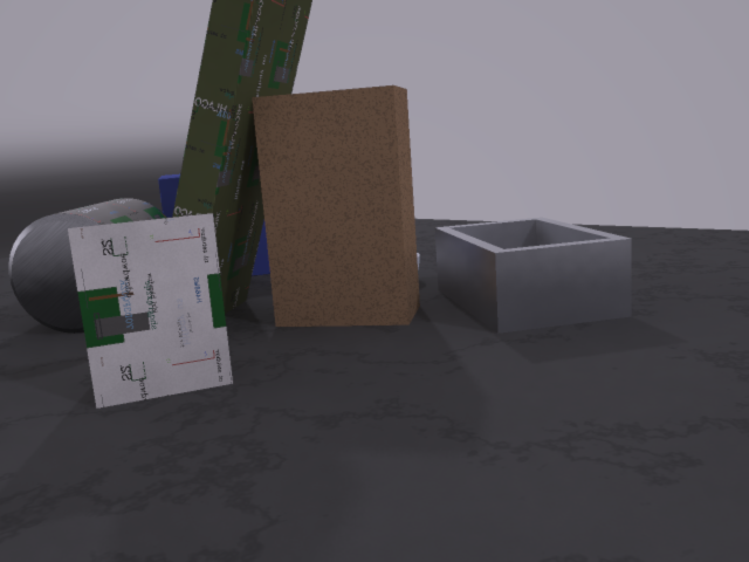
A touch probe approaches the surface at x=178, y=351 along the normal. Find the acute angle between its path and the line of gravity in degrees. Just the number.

90

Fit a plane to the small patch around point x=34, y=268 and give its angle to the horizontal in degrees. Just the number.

90

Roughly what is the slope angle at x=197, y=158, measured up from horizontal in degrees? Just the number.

90

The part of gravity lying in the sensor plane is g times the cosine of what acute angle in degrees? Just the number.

12

